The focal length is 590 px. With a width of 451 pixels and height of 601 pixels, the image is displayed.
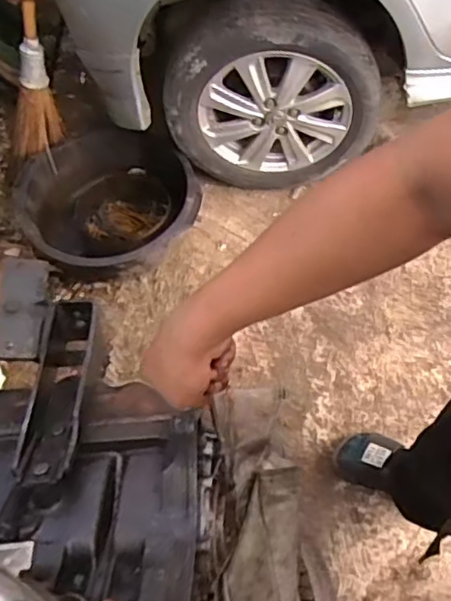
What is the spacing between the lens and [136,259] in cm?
150.7

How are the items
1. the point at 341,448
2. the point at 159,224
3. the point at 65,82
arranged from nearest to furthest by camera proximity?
the point at 341,448, the point at 159,224, the point at 65,82

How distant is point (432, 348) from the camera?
141.8cm

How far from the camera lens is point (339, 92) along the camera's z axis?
54.77 inches

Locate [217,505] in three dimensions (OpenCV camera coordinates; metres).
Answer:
(-0.001, 0.203, 0.661)

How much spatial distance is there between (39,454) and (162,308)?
3.085 feet

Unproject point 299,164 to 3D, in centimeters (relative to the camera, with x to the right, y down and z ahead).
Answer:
(21.0, -38.4, 160.8)

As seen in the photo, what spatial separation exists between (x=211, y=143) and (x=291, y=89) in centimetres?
26.6

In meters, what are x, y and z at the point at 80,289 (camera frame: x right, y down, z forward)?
(-0.354, -0.043, 1.614)

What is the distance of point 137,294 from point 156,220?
19.9 centimetres

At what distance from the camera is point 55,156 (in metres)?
1.637

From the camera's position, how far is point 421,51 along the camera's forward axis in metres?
1.276

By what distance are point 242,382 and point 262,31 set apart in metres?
0.821

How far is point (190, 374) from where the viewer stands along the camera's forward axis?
494 millimetres

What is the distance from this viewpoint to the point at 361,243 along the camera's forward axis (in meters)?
0.389

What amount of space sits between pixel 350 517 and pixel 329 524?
44mm

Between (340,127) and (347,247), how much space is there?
119.5cm

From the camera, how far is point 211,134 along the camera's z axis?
1.528 metres

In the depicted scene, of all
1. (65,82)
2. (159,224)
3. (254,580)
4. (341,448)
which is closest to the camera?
(254,580)

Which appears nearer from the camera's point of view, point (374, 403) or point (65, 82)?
point (374, 403)

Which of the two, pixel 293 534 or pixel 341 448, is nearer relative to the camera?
pixel 293 534

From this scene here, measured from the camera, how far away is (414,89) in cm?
135.9
